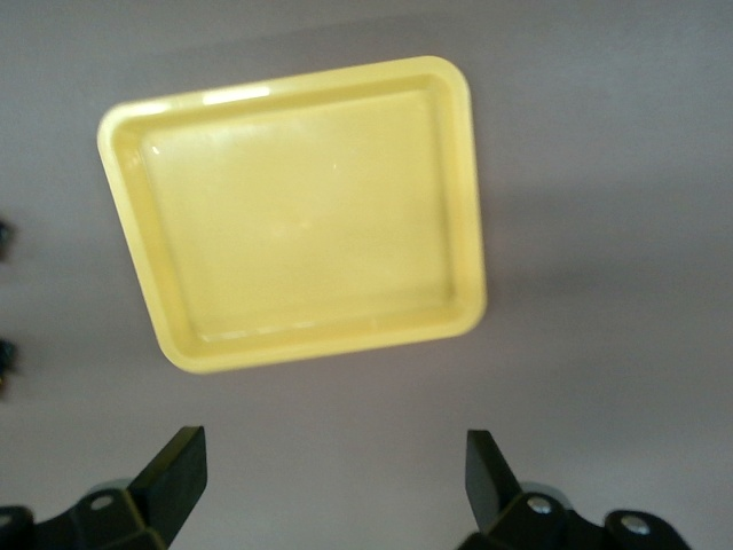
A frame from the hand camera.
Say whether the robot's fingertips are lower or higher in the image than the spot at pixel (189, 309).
lower
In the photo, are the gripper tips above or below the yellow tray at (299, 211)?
below
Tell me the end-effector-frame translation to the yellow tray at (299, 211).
left 5.6 cm; up 9.2 cm; forward 29.0 cm
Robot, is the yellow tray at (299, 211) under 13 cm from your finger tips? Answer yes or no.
no
